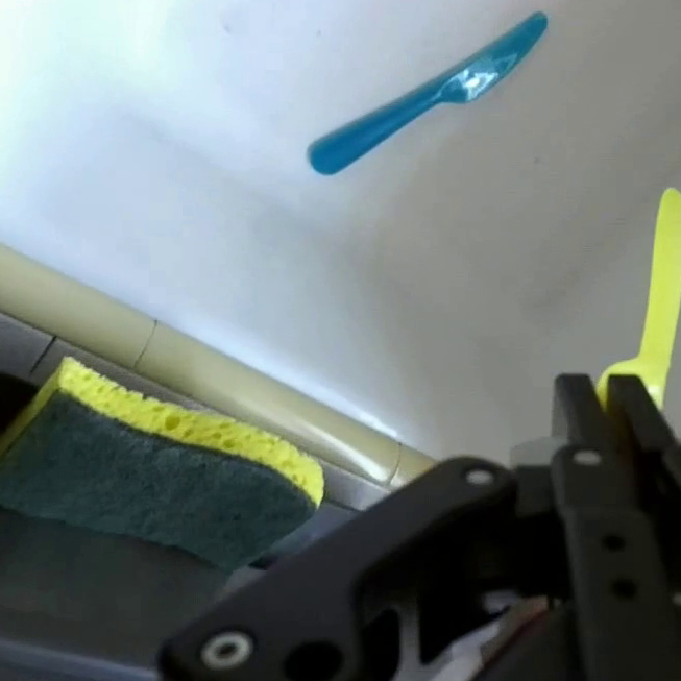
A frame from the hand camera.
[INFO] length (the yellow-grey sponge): 12 cm
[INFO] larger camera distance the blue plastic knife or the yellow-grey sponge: The blue plastic knife
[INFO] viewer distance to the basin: 56 cm
